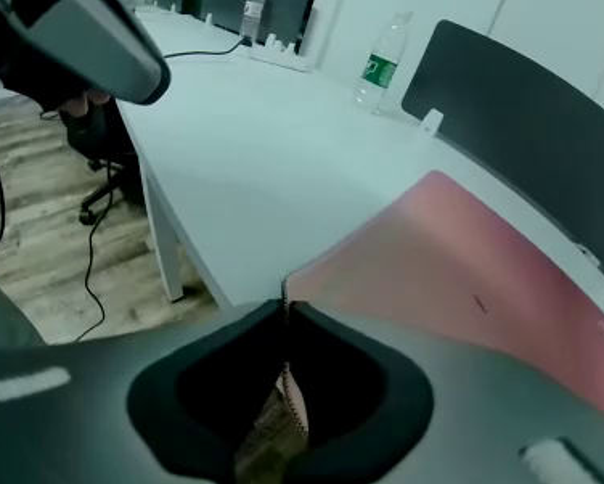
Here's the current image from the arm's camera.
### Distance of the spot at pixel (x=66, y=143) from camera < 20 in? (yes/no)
No.

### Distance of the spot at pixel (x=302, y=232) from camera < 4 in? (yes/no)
No.

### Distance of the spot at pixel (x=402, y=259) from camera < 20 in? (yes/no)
Yes.

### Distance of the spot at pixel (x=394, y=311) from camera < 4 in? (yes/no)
No.

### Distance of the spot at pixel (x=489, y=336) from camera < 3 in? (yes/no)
No.

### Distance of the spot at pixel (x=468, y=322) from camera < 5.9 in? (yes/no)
No.

